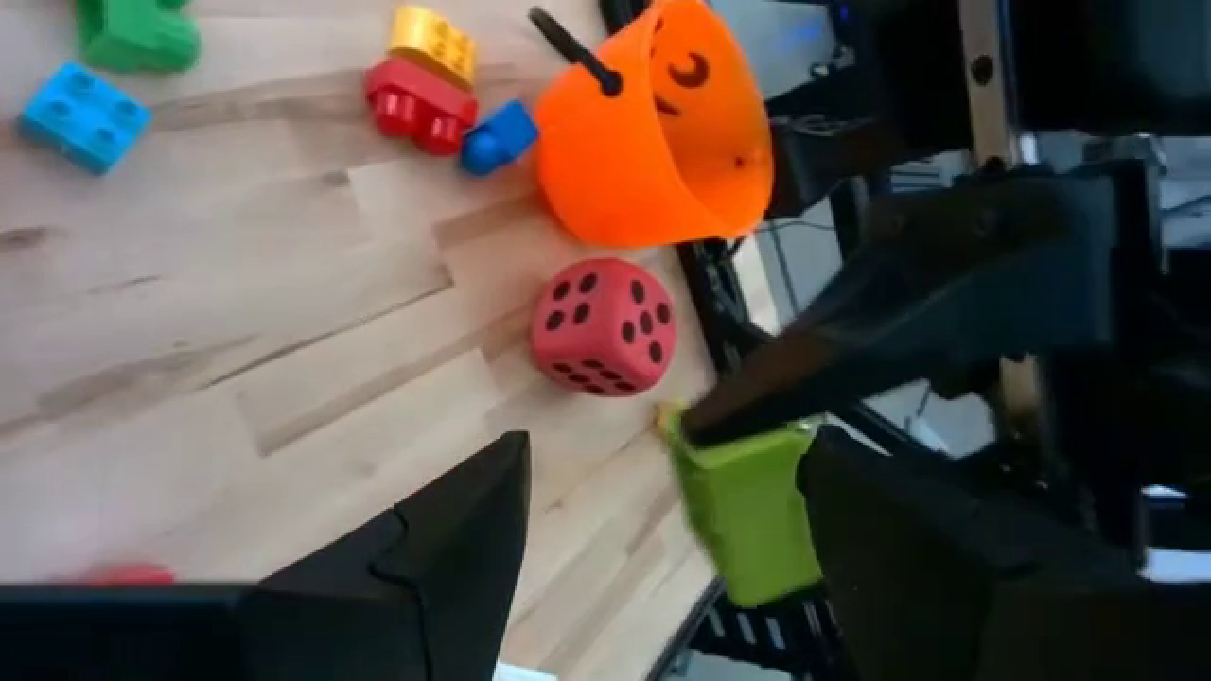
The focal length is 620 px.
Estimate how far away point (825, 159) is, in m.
0.509
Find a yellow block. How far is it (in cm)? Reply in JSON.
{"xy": [430, 44], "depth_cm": 39.7}
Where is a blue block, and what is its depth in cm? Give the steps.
Pixel: (82, 116)
Edge pixels: (62, 154), (106, 84)
Span in the image = sqrt((106 - 62)^2 + (154 - 84)^2) = 83 px
True span ≈ 3.5 cm
Distance = focal length * true span / span in the image = 620 * 3.5 / 83 = 26.1 cm
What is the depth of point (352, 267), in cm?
35.9
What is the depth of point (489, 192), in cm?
44.6
